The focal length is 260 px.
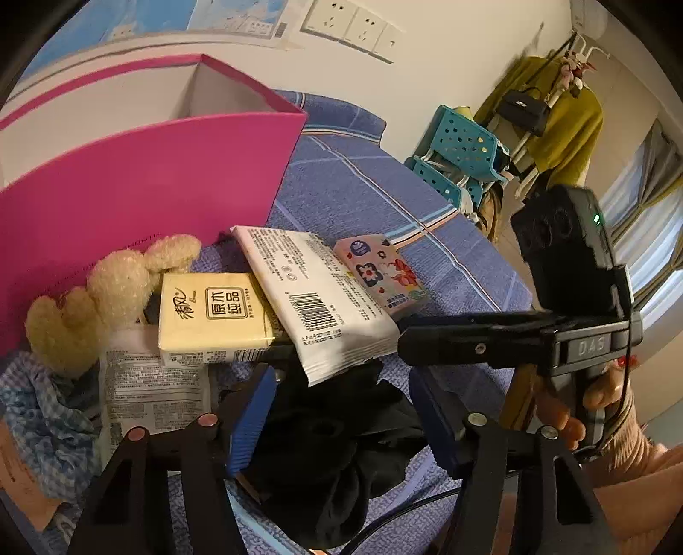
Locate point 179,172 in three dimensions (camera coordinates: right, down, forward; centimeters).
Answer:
(-8.4, -6.5, 10.6)

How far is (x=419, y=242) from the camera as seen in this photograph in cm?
29.0

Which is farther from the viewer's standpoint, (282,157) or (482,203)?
(482,203)

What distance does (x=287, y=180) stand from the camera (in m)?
0.263

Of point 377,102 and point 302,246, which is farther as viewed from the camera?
point 377,102

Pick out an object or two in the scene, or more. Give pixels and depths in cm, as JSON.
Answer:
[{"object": "black cloth", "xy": [341, 461], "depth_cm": 9.9}, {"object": "pink box", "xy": [141, 184], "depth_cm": 9.2}]

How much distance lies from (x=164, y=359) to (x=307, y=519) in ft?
0.324

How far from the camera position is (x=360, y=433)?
0.358 feet

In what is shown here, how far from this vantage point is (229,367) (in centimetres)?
13.3

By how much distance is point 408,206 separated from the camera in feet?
1.099

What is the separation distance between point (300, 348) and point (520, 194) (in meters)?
1.135

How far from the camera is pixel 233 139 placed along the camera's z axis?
113mm

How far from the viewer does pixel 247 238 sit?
0.532 feet

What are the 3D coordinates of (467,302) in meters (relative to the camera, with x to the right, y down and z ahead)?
(0.135, 0.005, 0.261)

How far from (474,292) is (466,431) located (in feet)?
0.802

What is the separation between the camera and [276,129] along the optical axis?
0.128 m

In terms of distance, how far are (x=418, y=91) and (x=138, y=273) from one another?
72.1cm

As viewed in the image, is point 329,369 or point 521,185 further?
point 521,185
